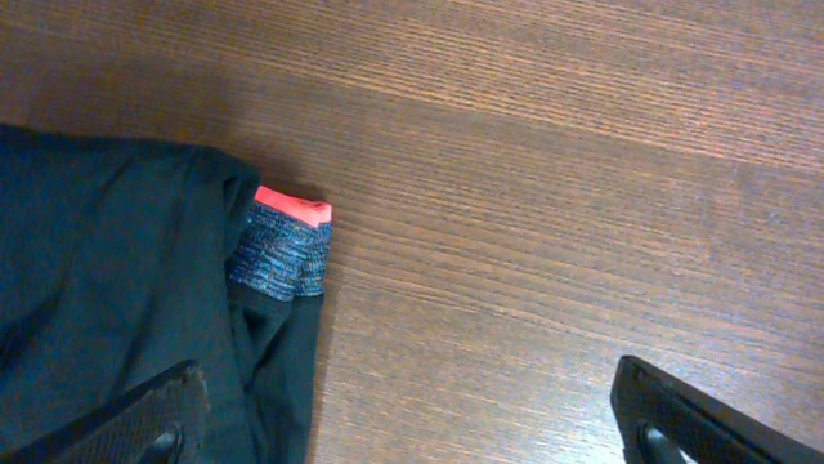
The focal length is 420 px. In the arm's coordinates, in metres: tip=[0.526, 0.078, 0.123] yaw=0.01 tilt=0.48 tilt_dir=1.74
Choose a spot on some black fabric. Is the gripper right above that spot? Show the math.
Black fabric: at (124, 212)
Where the gripper would land: (432, 300)
Error right in the picture ≈ -0.134 m
Error up in the picture ≈ 0.043 m
Picture right, in the arm's axes = (cos(yaw), sin(yaw)) = (cos(0.01), sin(0.01)) = (1.000, 0.010)
Picture up, in the arm's axes = (-sin(yaw), cos(yaw)) = (-0.010, 1.000)
Move = error right × picture right + error up × picture up = -0.134 × (1.000, 0.010) + 0.043 × (-0.010, 1.000) = (-0.134, 0.042) m
Goal = tip + move = (0.526, 0.078) + (-0.134, 0.042) = (0.392, 0.120) m
Distance to move = √((-0.134)² + 0.042²) = 0.140 m
Lined up (within 0.02 m)? 0.140 ≥ 0.02, so no
